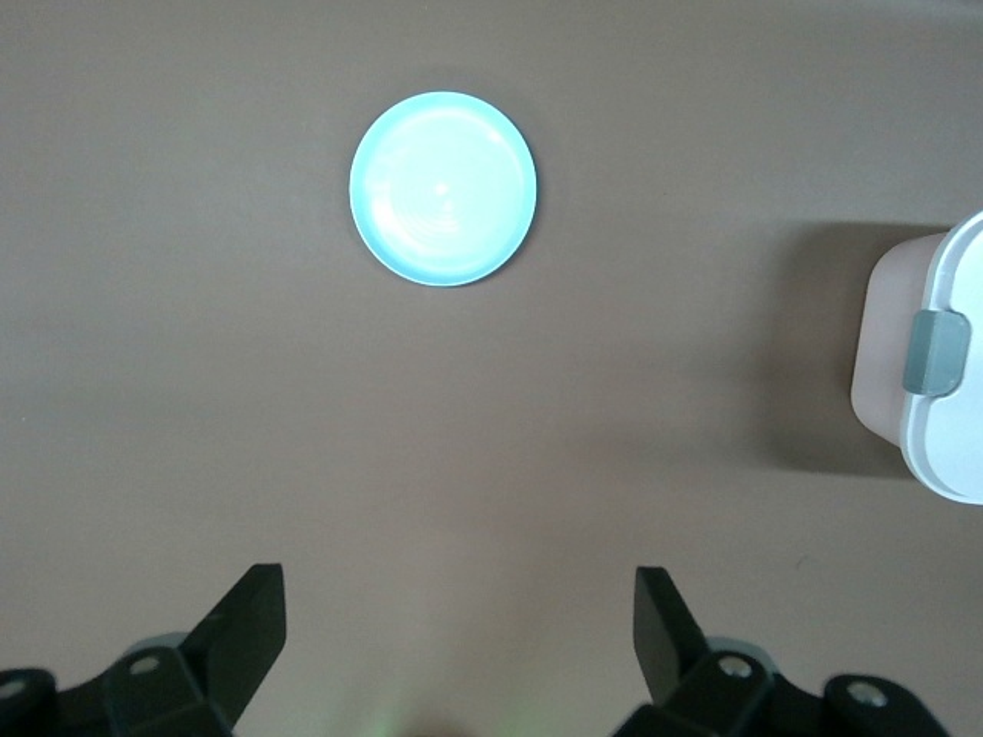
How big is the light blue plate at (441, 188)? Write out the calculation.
True span ≈ 18.6 cm
Opposite edges: (443, 92), (443, 286)
Span in pixels = 286 − 92 = 194 px
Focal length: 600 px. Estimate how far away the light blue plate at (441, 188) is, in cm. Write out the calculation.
Distance = focal length × true span ÷ span in pixels = 600 × 18.6 ÷ 194 = 57.5 cm
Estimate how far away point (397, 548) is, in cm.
67.0
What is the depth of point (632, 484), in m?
0.642
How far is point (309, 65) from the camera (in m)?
0.590
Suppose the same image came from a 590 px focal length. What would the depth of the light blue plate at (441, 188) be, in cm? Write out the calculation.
Distance = focal length × true span ÷ span in pixels = 590 × 18.6 ÷ 194 = 56.6 cm
